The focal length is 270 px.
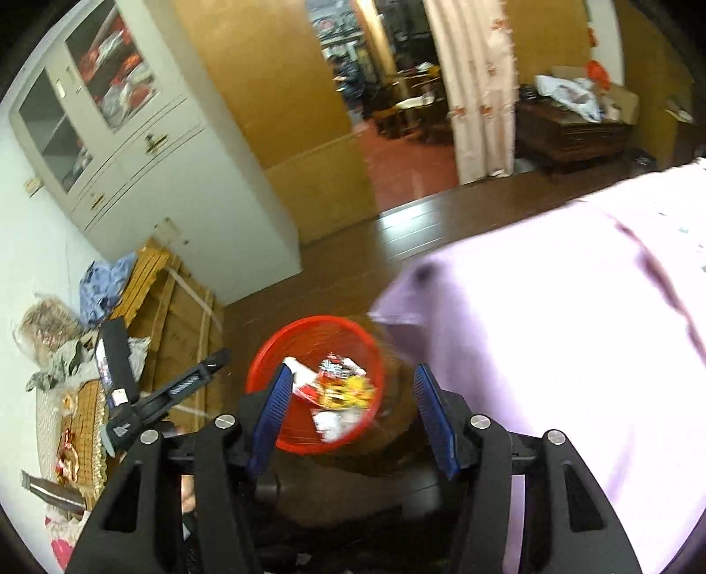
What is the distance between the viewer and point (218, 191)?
92.4cm

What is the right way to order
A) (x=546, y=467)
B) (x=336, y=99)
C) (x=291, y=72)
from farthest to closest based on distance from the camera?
1. (x=336, y=99)
2. (x=291, y=72)
3. (x=546, y=467)

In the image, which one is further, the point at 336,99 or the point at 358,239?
the point at 358,239

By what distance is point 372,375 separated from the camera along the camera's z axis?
0.372 m

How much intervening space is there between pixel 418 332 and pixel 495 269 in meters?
0.102

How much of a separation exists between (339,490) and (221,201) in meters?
1.160

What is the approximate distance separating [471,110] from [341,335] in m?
1.568

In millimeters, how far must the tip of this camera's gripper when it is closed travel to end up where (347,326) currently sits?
271

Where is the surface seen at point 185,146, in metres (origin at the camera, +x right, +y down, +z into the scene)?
(-0.614, -0.561, 0.728)

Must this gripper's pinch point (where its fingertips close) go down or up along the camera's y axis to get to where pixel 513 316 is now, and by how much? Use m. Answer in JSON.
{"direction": "up", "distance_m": 0.027}

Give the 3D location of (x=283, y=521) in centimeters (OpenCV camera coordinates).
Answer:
(-24.9, 76.9, 69.1)

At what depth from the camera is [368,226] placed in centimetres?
152.6

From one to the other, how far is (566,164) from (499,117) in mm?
508

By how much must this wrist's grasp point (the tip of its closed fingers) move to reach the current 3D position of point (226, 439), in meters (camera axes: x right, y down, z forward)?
(-0.039, 0.004, -0.063)

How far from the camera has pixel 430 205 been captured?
150.6 cm

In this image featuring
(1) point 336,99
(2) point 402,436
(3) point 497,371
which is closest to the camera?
(3) point 497,371

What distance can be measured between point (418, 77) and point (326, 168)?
207.7 cm

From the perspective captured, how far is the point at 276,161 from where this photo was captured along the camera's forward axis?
1.239 metres

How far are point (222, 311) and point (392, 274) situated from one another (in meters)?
0.903

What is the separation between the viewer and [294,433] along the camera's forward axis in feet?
1.287

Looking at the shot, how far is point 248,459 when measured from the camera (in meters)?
0.061

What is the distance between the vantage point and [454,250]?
17.5 centimetres

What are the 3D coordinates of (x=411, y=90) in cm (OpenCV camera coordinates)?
(64.1, -235.5, 233.0)

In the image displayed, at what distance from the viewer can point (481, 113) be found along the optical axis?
3.950 ft

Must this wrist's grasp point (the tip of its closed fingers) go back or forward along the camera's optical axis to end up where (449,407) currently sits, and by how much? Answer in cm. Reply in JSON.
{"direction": "back", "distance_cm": 4.6}

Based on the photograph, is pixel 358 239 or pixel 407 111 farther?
pixel 407 111

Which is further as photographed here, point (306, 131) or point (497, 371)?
point (306, 131)
